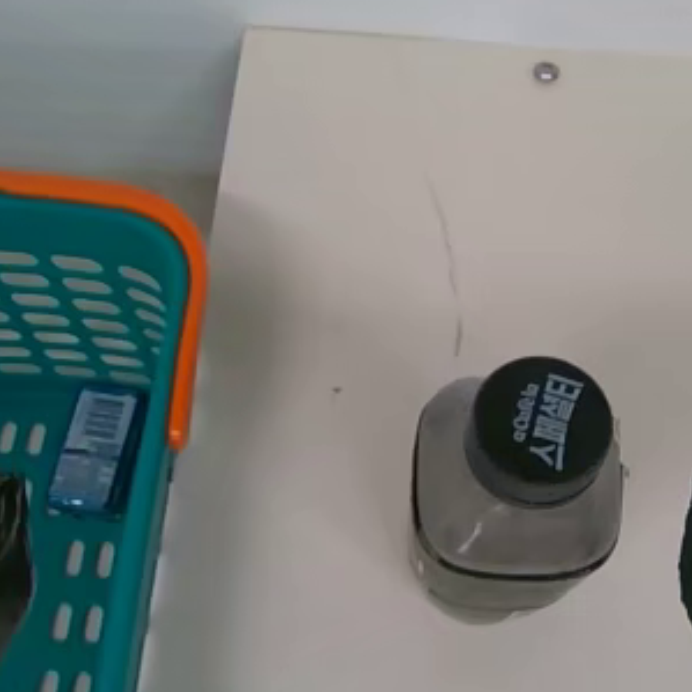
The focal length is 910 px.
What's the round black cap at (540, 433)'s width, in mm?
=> 37 mm.
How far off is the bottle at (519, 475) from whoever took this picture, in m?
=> 0.238 m.
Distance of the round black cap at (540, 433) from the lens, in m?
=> 0.242 m.
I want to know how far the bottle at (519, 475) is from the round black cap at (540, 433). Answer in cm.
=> 1.3 cm.
